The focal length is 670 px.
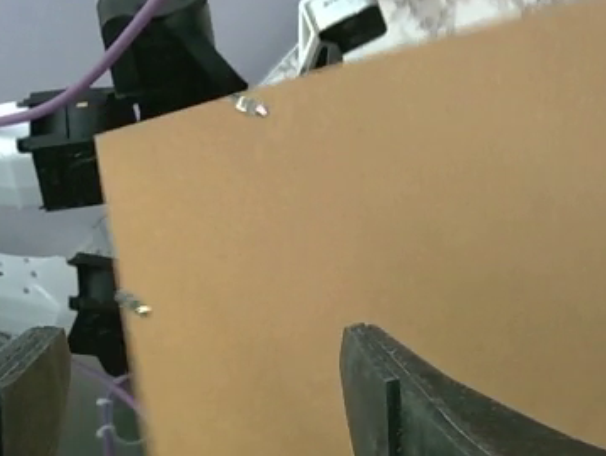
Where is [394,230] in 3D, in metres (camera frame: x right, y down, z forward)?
(0.043, 0.001, 0.328)

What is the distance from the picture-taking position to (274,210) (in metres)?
0.347

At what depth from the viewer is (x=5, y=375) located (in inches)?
4.07

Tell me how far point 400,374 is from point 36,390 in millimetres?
66

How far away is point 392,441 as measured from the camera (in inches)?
4.21

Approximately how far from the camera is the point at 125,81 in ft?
1.366

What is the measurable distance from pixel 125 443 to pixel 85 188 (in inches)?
12.33

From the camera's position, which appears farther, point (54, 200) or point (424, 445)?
point (54, 200)

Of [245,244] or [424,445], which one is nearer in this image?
[424,445]

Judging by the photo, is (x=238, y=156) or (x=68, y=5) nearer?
(x=238, y=156)

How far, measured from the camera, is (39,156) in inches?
16.36

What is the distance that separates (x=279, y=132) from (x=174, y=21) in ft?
0.335

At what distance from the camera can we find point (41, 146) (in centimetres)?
41.2

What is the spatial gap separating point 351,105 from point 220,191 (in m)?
0.082

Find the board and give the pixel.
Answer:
[498,264]

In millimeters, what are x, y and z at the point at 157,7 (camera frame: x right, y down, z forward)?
(-86, -130, 388)

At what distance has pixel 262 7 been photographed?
0.799 metres

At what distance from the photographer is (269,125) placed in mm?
356
